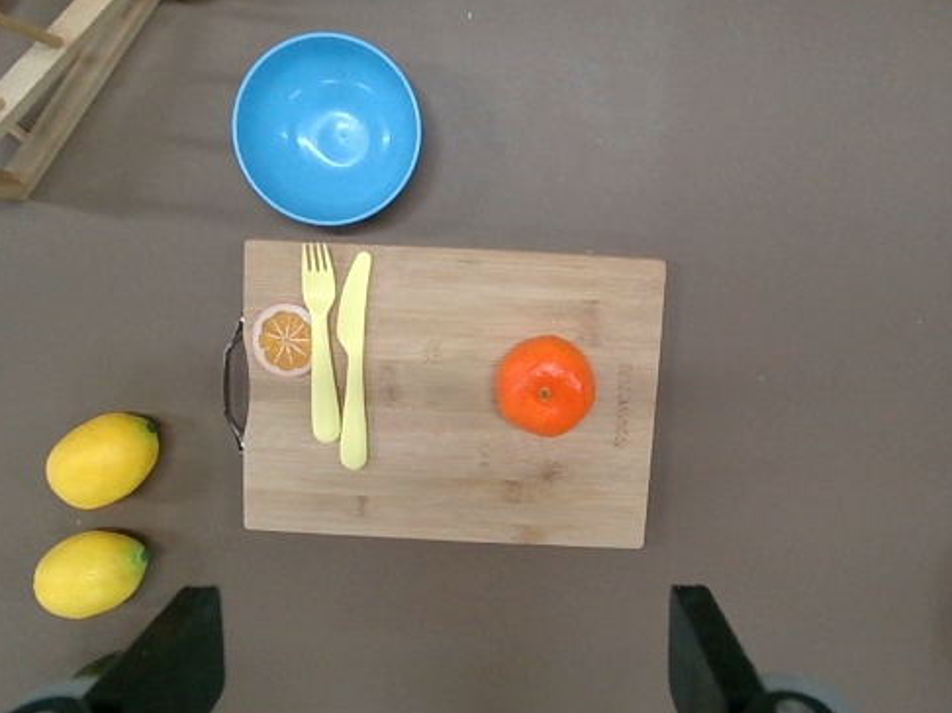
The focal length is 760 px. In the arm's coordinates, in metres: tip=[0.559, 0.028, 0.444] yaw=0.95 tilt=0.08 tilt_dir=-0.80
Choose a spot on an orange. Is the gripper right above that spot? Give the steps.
Orange: pixel (543, 371)
Spot straight below the gripper: (491, 303)
Error right in the image ≈ 0.038 m
Error up in the image ≈ -0.041 m
Image right, in the arm's axes = (cos(yaw), sin(yaw)) = (cos(0.95), sin(0.95)) = (0.582, 0.813)
Image up, in the arm's axes = (-sin(yaw), cos(yaw)) = (-0.813, 0.582)
Move = error right × image right + error up × image up = 0.038 × (0.582, 0.813) + (-0.041) × (-0.813, 0.582) = (0.055, 0.007) m
Target = tip + move = (0.559, 0.028) + (0.055, 0.007) = (0.614, 0.035) m
Length of the move = √(0.055² + 0.007²) = 0.055 m
Lined up (within 0.02 m)? 0.055 ≥ 0.02, so no
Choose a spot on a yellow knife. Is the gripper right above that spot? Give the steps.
Yellow knife: pixel (353, 308)
Spot straight below the gripper: (491, 303)
Error right in the image ≈ -0.107 m
Error up in the image ≈ -0.002 m
Image right, in the arm's axes = (cos(yaw), sin(yaw)) = (cos(0.95), sin(0.95)) = (0.582, 0.813)
Image up, in the arm's axes = (-sin(yaw), cos(yaw)) = (-0.813, 0.582)
Move = error right × image right + error up × image up = -0.107 × (0.582, 0.813) + (-0.002) × (-0.813, 0.582) = (-0.061, -0.088) m
Target = tip + move = (0.559, 0.028) + (-0.061, -0.088) = (0.498, -0.060) m
Length of the move = √((-0.061)² + (-0.088)²) = 0.107 m
Lined up (within 0.02 m)? 0.107 ≥ 0.02, so no
